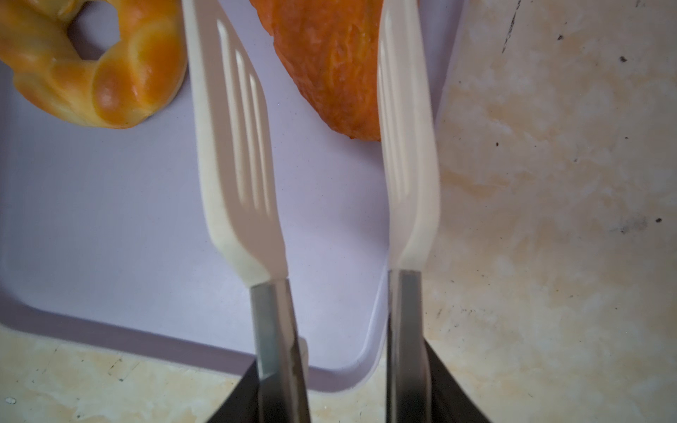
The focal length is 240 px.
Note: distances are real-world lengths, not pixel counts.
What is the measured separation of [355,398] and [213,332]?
0.11 metres

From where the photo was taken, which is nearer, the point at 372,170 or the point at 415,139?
the point at 415,139

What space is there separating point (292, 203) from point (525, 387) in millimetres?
221

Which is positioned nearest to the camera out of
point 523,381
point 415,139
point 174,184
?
point 415,139

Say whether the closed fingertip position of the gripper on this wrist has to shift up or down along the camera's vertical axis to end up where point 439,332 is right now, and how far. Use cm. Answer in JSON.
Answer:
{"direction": "down", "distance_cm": 3.7}

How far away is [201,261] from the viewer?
0.16 meters

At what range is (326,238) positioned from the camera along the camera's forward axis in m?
0.16

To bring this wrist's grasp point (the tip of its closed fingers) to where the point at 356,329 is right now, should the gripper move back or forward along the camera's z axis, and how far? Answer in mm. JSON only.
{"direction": "forward", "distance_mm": 76}

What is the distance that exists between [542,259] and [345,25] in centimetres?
19.7

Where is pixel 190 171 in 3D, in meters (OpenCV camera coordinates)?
(-0.100, -0.022, 0.156)

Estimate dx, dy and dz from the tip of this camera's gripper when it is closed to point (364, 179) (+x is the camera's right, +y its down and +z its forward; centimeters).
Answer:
(1.5, -6.7, 6.5)

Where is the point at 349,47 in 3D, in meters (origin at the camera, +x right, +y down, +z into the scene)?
(0.003, -0.076, 0.121)

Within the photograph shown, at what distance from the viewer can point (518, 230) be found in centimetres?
17.1

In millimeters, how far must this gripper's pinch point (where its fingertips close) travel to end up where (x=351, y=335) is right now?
85

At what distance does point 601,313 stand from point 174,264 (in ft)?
1.03

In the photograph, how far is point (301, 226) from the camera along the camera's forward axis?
0.16m

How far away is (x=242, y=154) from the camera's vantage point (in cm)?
6.9

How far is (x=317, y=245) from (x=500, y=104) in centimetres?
15.5

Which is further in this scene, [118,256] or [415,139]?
[118,256]

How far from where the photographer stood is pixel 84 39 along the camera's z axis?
0.479 feet

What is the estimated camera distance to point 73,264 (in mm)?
160

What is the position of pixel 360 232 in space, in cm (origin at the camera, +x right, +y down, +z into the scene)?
(1.2, 1.7, 16.3)

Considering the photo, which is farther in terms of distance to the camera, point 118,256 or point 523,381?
point 523,381

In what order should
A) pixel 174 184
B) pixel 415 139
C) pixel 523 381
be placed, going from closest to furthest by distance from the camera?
pixel 415 139 → pixel 174 184 → pixel 523 381

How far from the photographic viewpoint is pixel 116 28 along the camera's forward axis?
0.477 ft

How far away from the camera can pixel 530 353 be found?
181 millimetres

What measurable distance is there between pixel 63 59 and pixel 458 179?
0.24m
